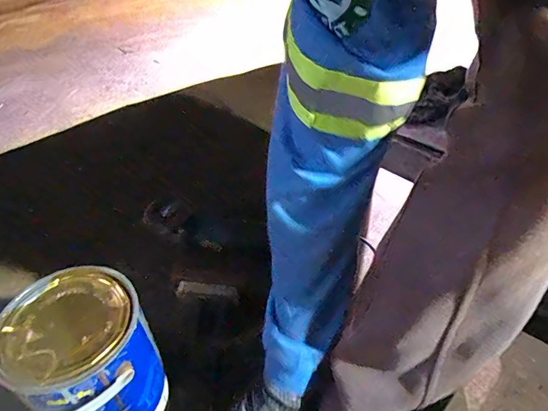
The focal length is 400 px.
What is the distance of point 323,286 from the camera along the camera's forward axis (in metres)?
0.382

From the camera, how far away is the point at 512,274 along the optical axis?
0.279 metres

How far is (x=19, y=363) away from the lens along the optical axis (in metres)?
0.402

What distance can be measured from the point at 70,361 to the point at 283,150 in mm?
316

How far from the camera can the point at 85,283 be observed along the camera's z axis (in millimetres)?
488

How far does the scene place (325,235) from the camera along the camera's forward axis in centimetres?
35.4

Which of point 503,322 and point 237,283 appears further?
point 237,283

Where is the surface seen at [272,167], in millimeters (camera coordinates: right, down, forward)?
(-2, -34, 357)

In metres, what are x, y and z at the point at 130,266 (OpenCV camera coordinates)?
(-0.272, 0.115, 0.734)

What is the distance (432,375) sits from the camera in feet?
1.152

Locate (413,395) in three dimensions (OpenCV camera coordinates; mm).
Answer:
(126, 173, 364)

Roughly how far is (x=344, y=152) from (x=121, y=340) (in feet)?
1.020

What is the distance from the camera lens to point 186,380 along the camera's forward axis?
1.966ft

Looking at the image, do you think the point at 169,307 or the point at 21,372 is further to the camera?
the point at 169,307

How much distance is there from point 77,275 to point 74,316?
0.058 m

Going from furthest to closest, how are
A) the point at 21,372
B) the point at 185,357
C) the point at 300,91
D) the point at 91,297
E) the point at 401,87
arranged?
1. the point at 185,357
2. the point at 91,297
3. the point at 21,372
4. the point at 300,91
5. the point at 401,87

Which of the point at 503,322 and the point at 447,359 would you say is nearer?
the point at 503,322

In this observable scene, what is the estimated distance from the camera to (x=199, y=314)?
0.648 m

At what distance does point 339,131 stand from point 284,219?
0.101 metres

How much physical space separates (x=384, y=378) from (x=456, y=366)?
66 millimetres

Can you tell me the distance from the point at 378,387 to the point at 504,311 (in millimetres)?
139

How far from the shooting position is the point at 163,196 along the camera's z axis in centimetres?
77.9

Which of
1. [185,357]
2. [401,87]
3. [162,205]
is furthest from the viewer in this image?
[162,205]
